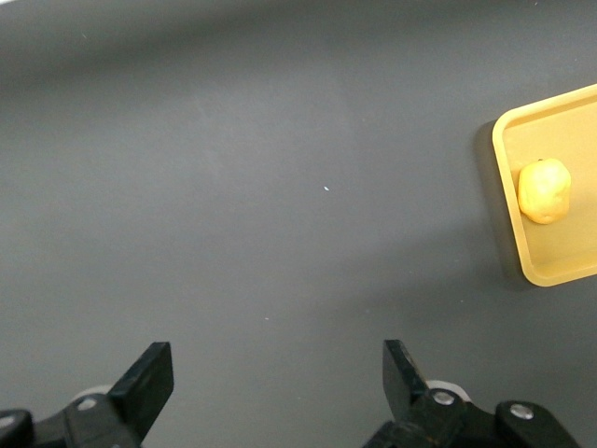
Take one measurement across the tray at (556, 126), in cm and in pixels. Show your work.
True span ≈ 26.7 cm
Opposite edges: (544, 100), (544, 286)
Span in the image = 286 - 100 = 186 px
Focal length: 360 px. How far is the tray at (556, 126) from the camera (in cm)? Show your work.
Depth = focal length × true span / span in the image = 360 × 26.7 / 186 = 51.7 cm
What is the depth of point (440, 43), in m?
0.521
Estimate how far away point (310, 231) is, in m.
0.560
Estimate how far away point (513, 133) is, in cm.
52.6
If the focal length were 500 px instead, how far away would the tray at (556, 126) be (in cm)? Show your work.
Depth = focal length × true span / span in the image = 500 × 26.7 / 186 = 71.8 cm
